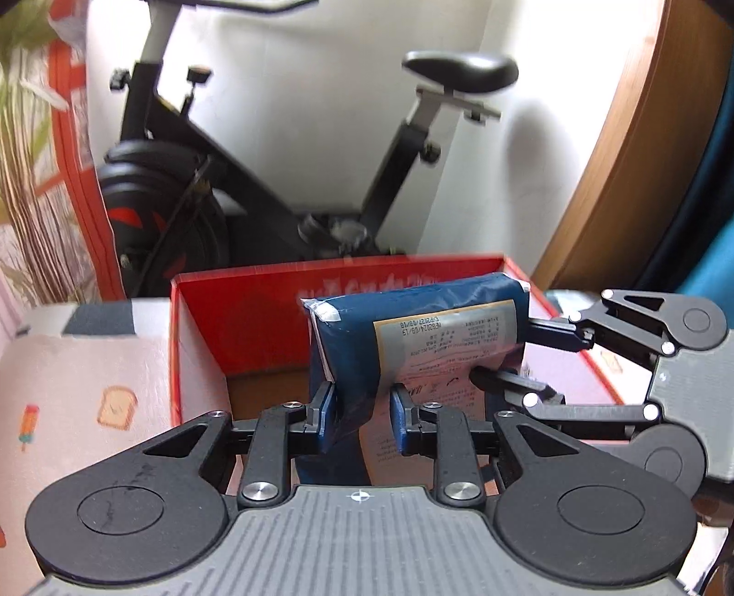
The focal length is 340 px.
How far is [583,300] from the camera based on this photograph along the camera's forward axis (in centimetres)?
56.0

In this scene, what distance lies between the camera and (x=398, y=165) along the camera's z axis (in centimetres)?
72.4

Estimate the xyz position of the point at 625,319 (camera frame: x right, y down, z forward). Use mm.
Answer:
(151, 6, 153)

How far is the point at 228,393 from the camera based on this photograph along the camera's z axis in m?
0.293

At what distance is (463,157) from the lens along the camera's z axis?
0.937m

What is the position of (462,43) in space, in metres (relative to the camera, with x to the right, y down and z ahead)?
(0.296, -0.776, 0.748)

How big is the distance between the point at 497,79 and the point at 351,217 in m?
0.469

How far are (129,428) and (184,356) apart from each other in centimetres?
14.2

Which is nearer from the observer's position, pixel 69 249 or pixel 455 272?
pixel 455 272

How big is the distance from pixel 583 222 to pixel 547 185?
0.137 meters

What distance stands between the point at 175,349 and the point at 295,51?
884mm

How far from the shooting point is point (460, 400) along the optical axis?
6.76 inches

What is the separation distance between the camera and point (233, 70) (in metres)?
0.710

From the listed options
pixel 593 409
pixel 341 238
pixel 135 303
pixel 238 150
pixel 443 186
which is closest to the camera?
pixel 593 409

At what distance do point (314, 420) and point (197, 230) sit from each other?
0.725 meters

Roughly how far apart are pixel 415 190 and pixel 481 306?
1023mm

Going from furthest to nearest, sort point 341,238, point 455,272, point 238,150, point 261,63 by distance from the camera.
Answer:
1. point 238,150
2. point 261,63
3. point 341,238
4. point 455,272

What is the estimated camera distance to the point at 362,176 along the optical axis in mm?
1011

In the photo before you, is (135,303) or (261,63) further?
(261,63)

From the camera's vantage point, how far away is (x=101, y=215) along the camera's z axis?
498mm

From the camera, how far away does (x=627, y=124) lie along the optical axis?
14.88 inches

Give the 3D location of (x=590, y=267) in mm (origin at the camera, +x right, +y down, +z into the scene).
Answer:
(475, -87, 591)

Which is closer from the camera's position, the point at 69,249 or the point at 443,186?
the point at 69,249
